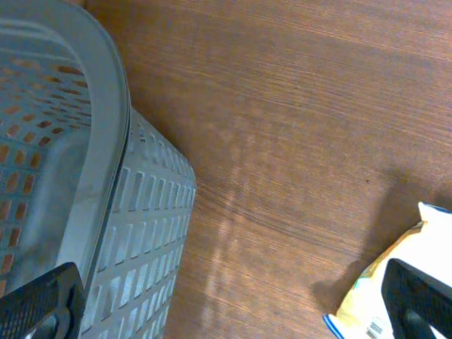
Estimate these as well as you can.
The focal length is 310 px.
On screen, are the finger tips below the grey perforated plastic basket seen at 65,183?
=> Yes.
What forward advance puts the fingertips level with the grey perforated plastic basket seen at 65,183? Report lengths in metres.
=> 0.311 metres.
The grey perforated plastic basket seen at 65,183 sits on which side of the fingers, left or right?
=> Left.
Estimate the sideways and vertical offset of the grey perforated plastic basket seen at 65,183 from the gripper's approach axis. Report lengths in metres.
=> Left: 0.243 metres and down: 0.136 metres.
